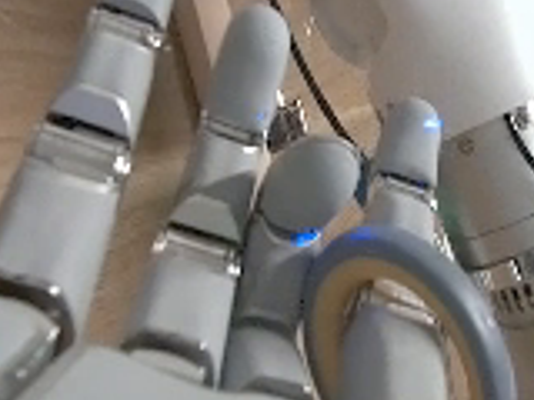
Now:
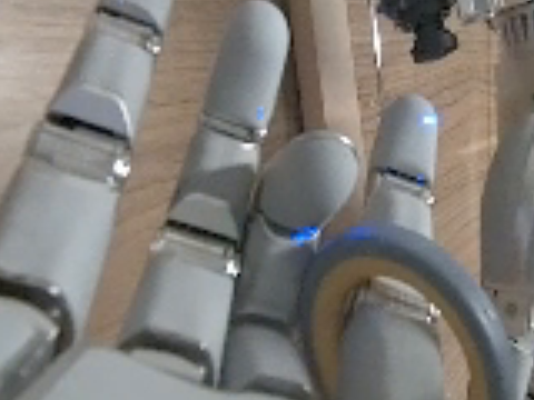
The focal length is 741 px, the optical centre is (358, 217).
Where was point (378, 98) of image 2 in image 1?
hidden
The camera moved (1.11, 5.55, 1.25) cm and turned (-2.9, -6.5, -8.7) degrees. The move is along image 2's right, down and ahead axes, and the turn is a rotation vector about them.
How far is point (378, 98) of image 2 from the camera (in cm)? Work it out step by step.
In image 1: hidden, so can't triangulate
Estimated depth: about 40.2 cm
